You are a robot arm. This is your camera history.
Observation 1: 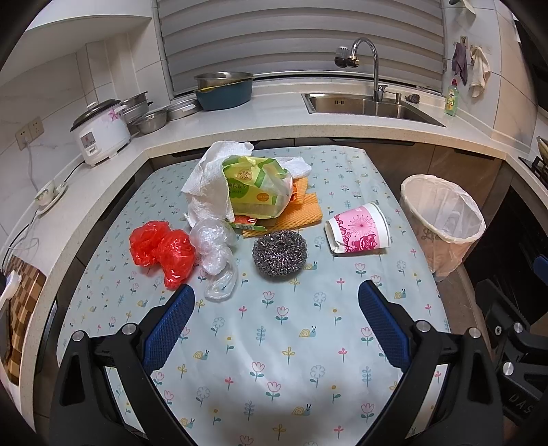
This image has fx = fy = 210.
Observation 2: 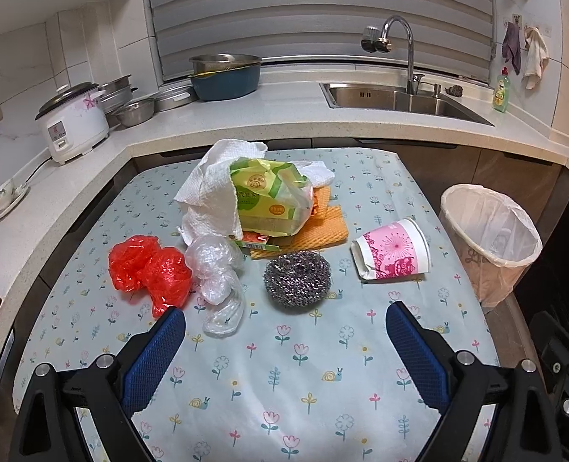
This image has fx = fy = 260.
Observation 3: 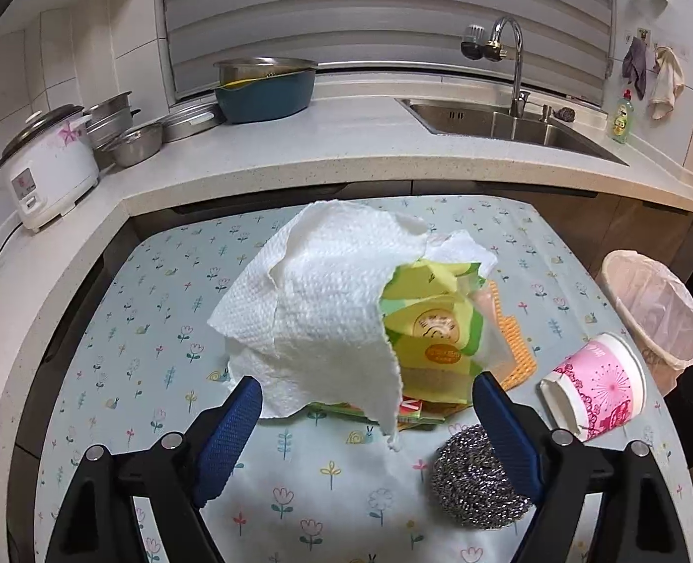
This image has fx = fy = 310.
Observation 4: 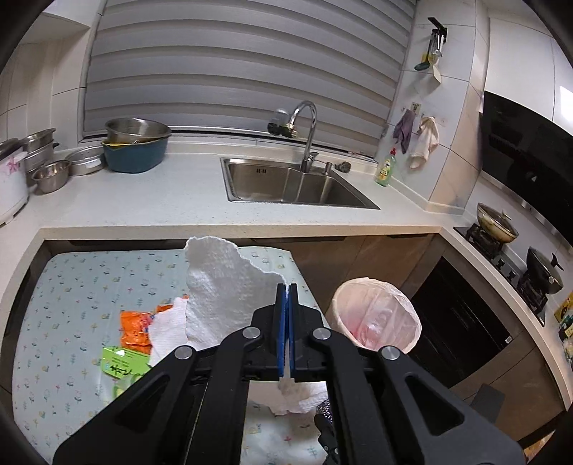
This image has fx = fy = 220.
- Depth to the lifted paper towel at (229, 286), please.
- ~14.6 centimetres
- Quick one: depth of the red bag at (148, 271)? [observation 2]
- ~28.8 centimetres
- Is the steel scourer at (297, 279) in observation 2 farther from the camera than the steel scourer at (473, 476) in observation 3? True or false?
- True
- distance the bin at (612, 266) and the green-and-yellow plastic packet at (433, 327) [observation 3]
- ~47.6 centimetres
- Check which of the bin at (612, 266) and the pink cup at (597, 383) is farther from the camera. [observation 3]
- The bin
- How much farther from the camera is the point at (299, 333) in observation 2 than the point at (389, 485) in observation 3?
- 8.8 centimetres
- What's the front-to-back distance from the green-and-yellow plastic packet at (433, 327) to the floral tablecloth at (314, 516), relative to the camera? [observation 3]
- ~2.9 centimetres
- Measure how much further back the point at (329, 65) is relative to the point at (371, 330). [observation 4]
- ~25.1 centimetres
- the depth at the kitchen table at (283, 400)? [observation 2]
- ~20.9 centimetres
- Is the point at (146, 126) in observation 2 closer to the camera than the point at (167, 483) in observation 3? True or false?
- False
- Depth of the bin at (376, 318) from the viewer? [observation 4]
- ~60.0 centimetres
